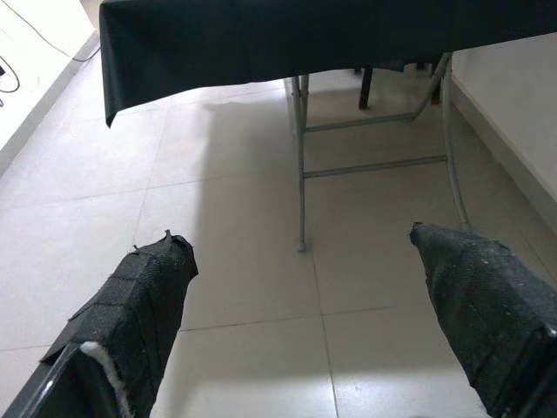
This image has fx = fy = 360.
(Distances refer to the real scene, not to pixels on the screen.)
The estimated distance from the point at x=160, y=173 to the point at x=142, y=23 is 0.985 m.
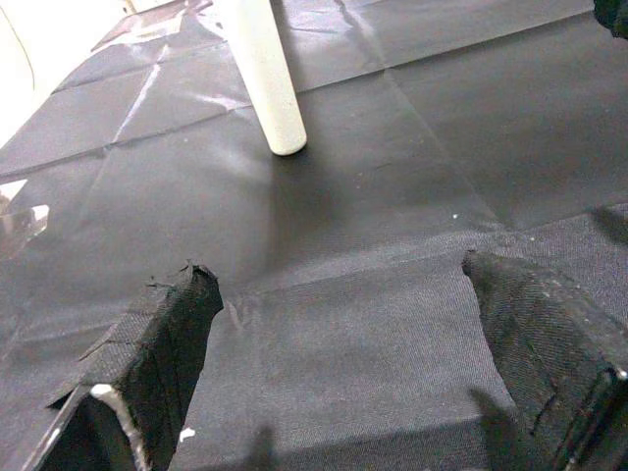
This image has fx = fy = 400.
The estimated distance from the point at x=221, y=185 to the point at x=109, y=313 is 0.103 m.
